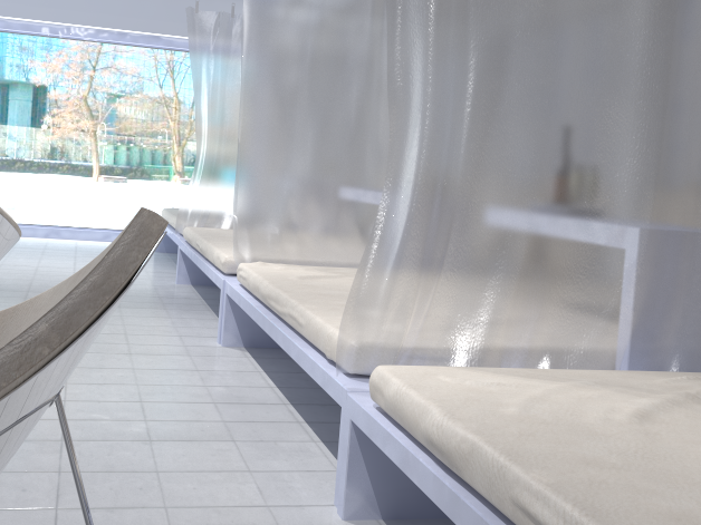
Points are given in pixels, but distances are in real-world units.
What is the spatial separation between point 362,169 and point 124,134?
6.83m

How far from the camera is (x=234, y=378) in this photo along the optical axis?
390cm

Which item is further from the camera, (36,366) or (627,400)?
(627,400)

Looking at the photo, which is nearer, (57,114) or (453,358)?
(453,358)

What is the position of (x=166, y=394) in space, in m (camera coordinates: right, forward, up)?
(-0.65, 3.56, -0.47)

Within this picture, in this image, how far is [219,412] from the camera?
335 centimetres

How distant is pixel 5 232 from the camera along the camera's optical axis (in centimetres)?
377

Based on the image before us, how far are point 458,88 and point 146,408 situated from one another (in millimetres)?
1582

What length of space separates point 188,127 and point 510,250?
9035 mm

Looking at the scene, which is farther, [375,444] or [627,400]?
[375,444]

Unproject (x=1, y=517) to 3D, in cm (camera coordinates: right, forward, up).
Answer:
(-78, 227, -57)

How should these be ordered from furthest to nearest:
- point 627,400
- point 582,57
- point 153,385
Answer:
point 153,385 > point 582,57 > point 627,400

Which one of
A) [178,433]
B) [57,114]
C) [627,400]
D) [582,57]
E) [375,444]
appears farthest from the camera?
[57,114]

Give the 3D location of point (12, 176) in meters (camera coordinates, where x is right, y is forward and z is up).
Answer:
(-3.66, 10.70, 0.93)

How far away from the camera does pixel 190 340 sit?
464 cm

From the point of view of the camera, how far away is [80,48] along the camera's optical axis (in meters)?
10.7

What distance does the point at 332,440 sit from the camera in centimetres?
312

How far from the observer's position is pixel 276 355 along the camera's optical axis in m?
4.45

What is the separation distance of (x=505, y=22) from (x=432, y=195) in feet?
1.57

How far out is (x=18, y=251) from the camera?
7.95 meters

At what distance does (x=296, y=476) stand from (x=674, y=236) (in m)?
1.21

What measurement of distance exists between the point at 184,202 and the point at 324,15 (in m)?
2.49

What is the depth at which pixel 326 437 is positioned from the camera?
10.3 ft
